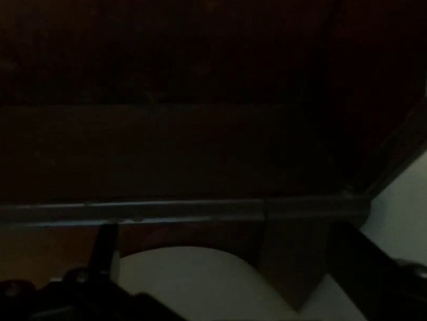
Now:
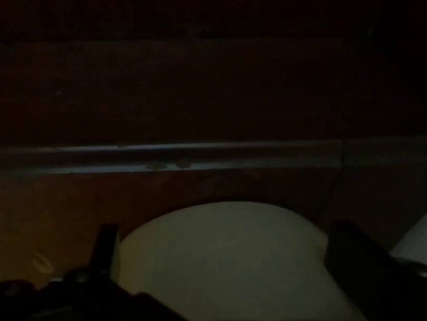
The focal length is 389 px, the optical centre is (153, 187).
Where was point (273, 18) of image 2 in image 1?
[220, 88]
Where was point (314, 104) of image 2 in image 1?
[246, 166]
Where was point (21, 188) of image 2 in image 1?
[4, 238]
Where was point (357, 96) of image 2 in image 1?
[282, 159]
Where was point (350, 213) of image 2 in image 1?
[279, 254]
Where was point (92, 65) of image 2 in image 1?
[66, 128]
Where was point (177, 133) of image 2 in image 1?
[134, 192]
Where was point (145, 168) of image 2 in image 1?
[106, 222]
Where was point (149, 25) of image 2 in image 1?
[116, 92]
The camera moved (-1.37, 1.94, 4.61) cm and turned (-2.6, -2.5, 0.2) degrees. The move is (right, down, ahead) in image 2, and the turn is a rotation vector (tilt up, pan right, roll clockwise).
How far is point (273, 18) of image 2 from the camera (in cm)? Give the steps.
Match in image 1: (220, 88)
Lens distortion: small
Without the rotation = (220, 88) rotated by (2.6, 2.5, -0.2) degrees = (238, 68)
Disparity in y = 68 - 18 = 50 px
Pixels from centre = 68 - 187 = -119 px
Depth = (focal length · move down - pixels from centre · move ahead) / disparity = (389 · 1.94 - (-119) · 4.61) / 50 = (754.66 - (-548.59)) / 50 = 1303.25 / 50 = 26.1 cm
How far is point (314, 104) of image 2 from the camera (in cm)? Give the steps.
Match in image 1: (246, 166)
Lens distortion: small
Without the rotation = (246, 166) rotated by (2.6, 2.5, -0.2) degrees = (264, 148)
Disparity in x = 264 - 314 = -50 px
Pixels from centre = 264 - 153 = 111 px
Depth = (focal length · move right - pixels from centre · move ahead) / disparity = (389 · (-1.37) - 111 · 4.61) / (-50) = (-532.93 - 511.71) / (-50) = -1044.64 / (-50) = 20.9 cm
